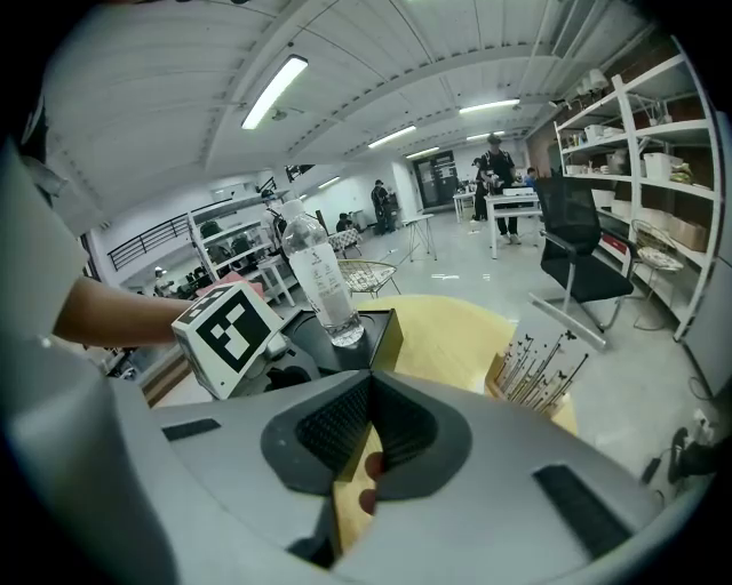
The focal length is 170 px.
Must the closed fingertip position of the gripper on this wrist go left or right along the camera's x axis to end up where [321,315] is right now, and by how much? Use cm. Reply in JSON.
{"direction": "left", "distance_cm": 6.3}

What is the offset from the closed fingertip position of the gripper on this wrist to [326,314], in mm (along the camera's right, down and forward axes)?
(-56, -12, 126)

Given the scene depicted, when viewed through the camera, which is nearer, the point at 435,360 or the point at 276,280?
the point at 435,360

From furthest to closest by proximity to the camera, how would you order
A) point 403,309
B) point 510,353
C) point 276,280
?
1. point 276,280
2. point 403,309
3. point 510,353

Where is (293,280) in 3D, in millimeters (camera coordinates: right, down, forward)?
(-1507, -85, 3150)

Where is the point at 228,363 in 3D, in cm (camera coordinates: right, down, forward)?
(-11.1, 6.1, 10.4)

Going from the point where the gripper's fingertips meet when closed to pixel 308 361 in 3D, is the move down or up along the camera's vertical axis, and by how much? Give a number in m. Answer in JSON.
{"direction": "down", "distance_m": 0.044}

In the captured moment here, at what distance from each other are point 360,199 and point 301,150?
8.153ft

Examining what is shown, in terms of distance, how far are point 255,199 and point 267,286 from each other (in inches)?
63.14

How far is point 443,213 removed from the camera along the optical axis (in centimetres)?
520.5

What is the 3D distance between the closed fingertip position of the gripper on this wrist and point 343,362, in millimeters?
141

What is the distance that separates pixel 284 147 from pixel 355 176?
8.105ft

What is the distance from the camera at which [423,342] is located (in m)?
0.32

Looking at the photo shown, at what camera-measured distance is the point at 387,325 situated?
27.3cm

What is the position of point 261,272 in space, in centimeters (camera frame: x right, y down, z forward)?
(-181.6, -20.4, 255.9)

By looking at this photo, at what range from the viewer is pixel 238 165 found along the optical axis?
8.237ft

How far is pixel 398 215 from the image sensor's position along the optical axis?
519.6 centimetres

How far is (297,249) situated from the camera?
0.20 metres

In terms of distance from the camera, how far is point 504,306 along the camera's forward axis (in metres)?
1.28

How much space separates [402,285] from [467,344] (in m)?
1.90

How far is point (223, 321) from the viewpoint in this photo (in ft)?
0.36

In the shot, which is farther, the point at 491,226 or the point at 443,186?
the point at 443,186

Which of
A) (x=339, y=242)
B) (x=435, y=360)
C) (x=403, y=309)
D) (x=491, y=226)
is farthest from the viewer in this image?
(x=339, y=242)

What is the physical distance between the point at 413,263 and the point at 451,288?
3.237 feet

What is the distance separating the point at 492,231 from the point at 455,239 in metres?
1.28

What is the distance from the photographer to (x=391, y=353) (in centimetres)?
28.0
